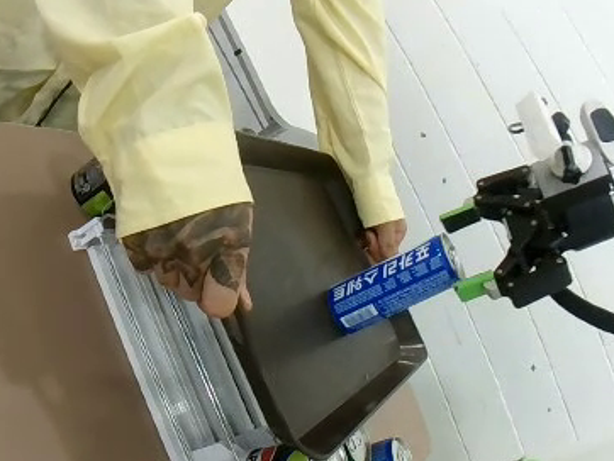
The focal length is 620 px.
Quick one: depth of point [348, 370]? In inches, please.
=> 23.5 in.
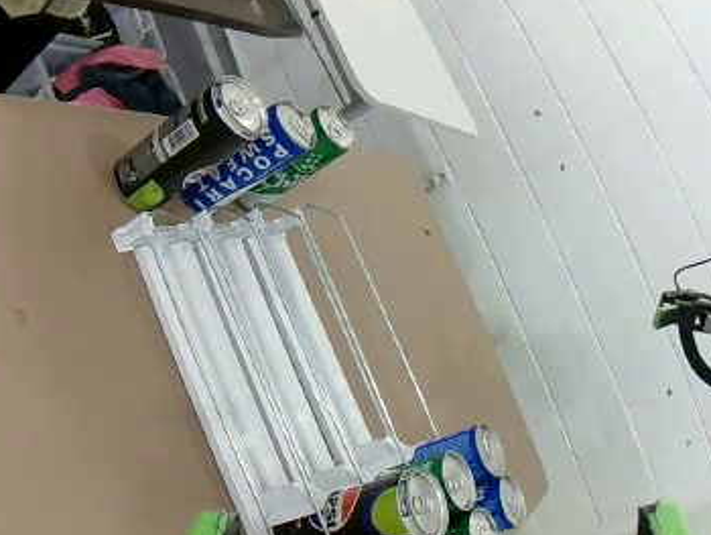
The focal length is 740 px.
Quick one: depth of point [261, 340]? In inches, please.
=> 26.3 in.
